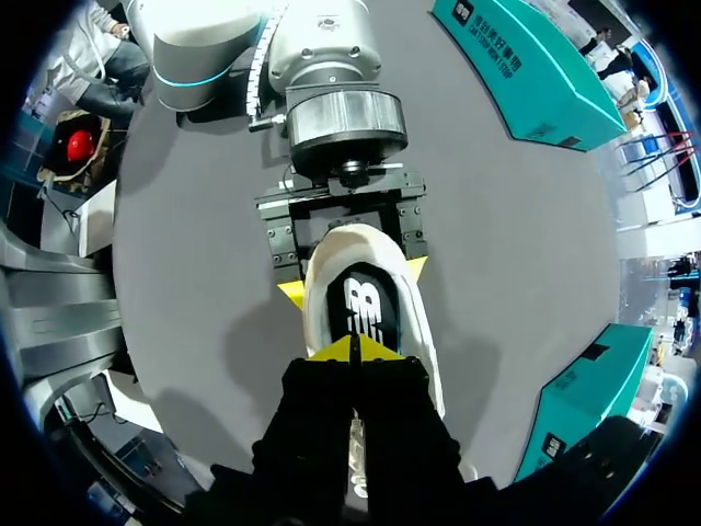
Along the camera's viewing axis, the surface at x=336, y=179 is 156 millimetres out.
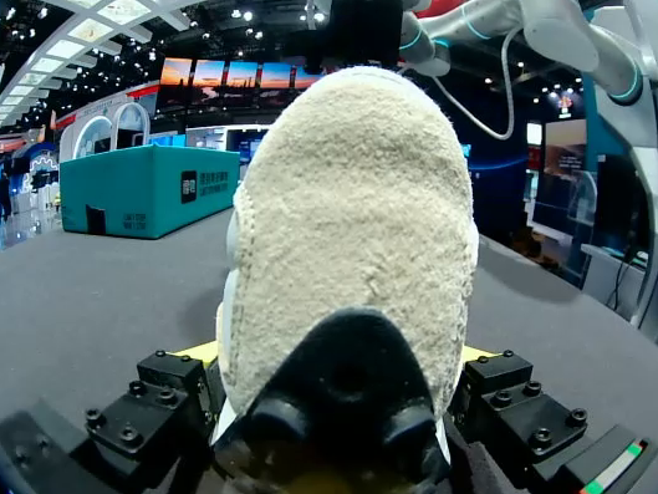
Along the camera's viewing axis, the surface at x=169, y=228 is 368 millimetres out.
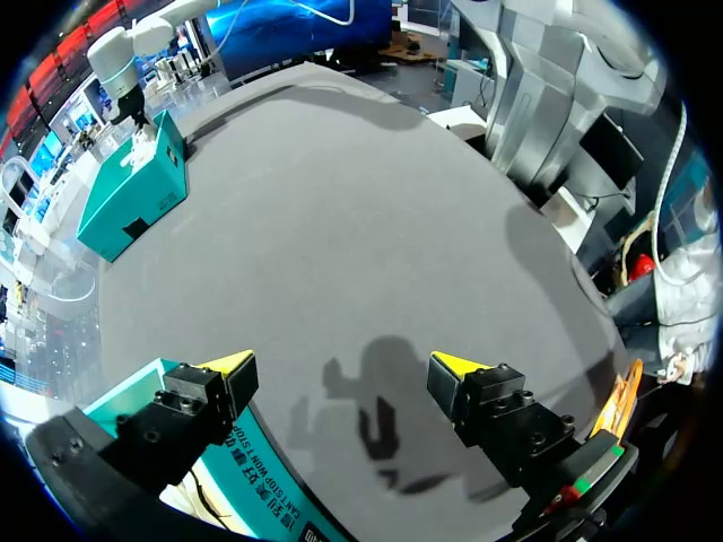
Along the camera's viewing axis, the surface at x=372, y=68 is 2401 millimetres out.
